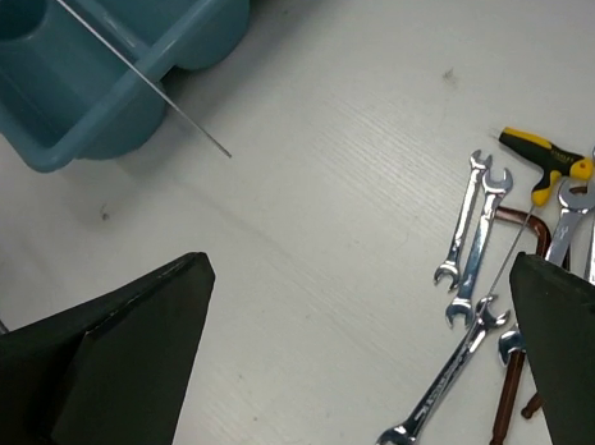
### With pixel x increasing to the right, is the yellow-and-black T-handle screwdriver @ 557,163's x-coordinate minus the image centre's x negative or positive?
positive

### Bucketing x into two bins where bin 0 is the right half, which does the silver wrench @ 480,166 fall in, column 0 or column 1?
column 0

